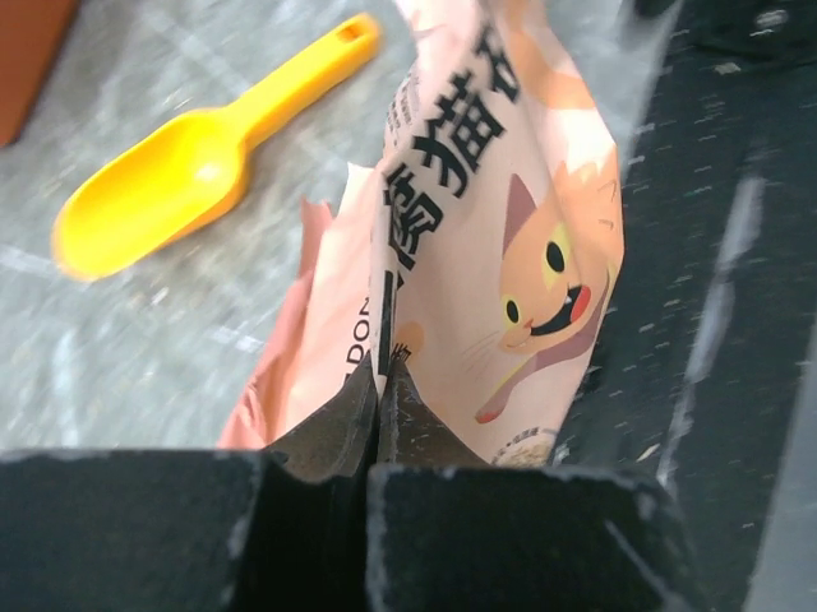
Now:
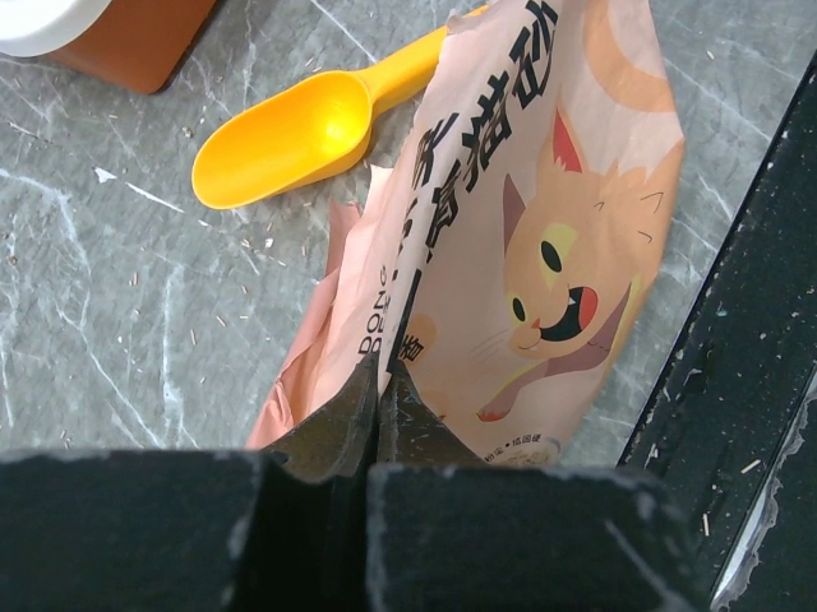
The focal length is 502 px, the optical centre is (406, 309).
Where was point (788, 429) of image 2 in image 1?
[677, 412]
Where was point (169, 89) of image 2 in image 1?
[21, 141]
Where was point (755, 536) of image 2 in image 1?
hidden
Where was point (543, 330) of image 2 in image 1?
moved
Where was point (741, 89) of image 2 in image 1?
[600, 86]
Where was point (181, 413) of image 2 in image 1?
hidden
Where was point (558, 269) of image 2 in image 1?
moved
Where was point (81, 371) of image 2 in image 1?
out of view
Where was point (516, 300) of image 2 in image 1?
moved
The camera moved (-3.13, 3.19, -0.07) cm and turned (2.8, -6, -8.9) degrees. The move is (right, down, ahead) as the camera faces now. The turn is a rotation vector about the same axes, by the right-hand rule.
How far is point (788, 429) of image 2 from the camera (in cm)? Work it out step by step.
In image 1: (677, 412)
Lens distortion: small
Corrected for the turn = (677, 412) rotated by (-2.8, 6, 8.9) degrees = (730, 494)
Disparity in y = 494 - 429 = 65 px
Pixels from centre = 494 - 309 = 185 px
Depth = (focal length * move down - pixels from centre * move ahead) / disparity = (502 * 3.19 - 185 * (-0.07)) / 65 = (1601.38 - (-12.95)) / 65 = 1614.33 / 65 = 24.8 cm
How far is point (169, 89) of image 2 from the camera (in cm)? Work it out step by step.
In image 1: (21, 141)
Lens distortion: small
Corrected for the turn = (21, 141) rotated by (-2.8, 6, 8.9) degrees = (129, 129)
Disparity in x = 129 - 169 = -40 px
Pixels from centre = 129 - 406 = -277 px
Depth = (focal length * move right - pixels from centre * move ahead) / disparity = (502 * (-3.13) - (-277) * (-0.07)) / (-40) = (-1571.26 - 19.39) / (-40) = -1590.65 / (-40) = 39.8 cm
